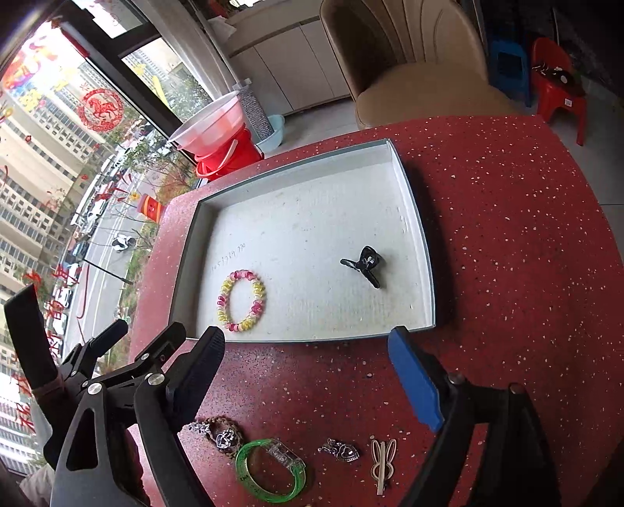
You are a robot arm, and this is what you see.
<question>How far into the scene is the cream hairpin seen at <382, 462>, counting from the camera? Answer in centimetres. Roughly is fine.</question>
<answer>14 cm</answer>
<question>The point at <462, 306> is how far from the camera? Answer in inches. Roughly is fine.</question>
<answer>7 in</answer>
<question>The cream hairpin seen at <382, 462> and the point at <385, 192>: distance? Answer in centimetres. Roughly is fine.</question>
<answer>27 cm</answer>
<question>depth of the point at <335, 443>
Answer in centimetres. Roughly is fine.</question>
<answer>16 cm</answer>
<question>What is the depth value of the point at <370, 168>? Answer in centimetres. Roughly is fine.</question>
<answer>27 cm</answer>
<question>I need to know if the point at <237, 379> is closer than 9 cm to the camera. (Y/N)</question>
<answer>N</answer>
